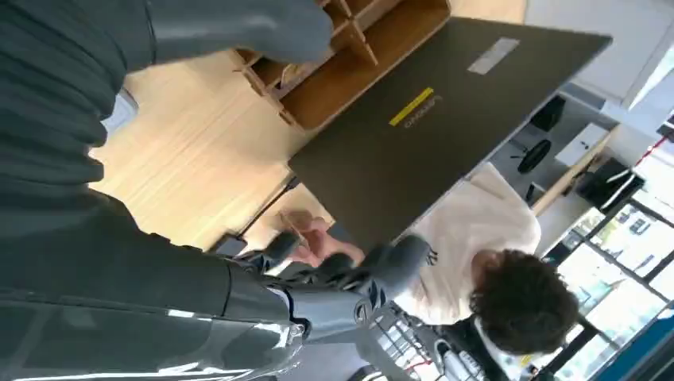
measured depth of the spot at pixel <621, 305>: 5.12 m
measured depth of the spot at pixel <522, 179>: 2.87 m
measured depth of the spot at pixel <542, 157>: 2.89 m
